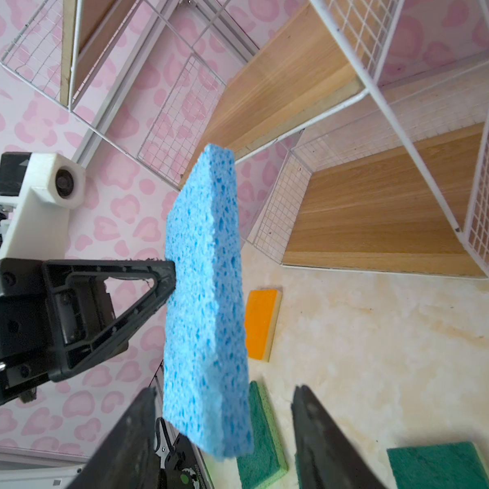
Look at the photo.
**For the green sponge located at (448, 465) to switch to the other side of the gripper, must it move left or right in the camera's view?**
left

**If this photo were flipped upside down, would the green sponge located at (448, 465) appear above the blue sponge located at (206, 369)?**
yes

**After spinning the image a full circle, would the green sponge located at (448, 465) lie left or right of centre?**
right

**Towing the blue sponge located at (206, 369) and the green sponge located at (448, 465) away from the lens together, is the blue sponge located at (206, 369) the trailing one?**
yes

